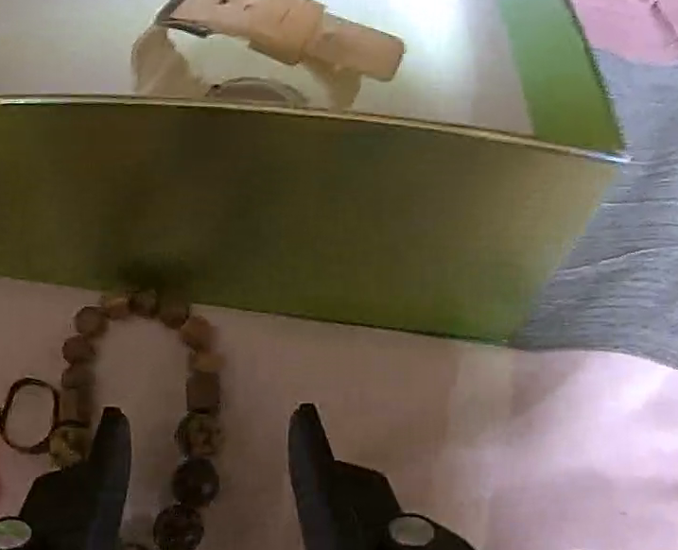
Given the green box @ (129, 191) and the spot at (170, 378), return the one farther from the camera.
the spot at (170, 378)
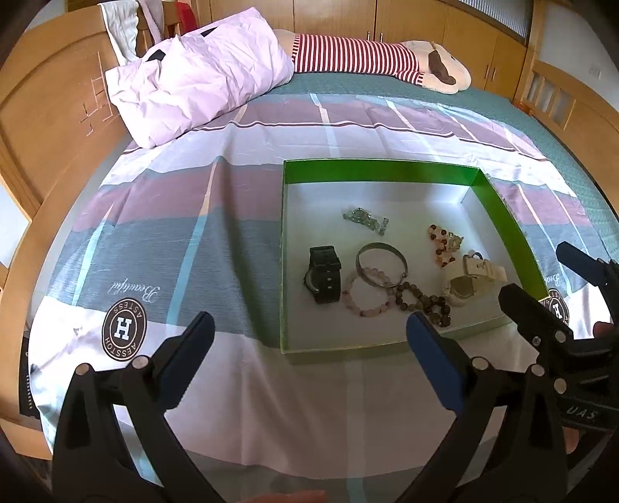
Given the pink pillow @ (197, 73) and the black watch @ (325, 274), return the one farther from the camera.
the pink pillow
